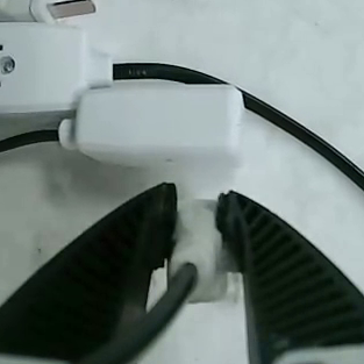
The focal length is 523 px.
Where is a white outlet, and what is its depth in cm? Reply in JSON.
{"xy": [11, 69], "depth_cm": 16.3}
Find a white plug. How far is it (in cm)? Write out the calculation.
Pixel: (155, 123)
Opposite edges: (62, 122), (240, 122)
Apparent size = 240 - 62 = 178 px
True size: about 5.5 cm
Depth = focal length * true size / apparent size = 523 * 5.5 / 178 = 16.2 cm
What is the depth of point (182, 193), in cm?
17.3
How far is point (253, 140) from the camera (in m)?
0.177
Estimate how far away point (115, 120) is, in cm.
15.1
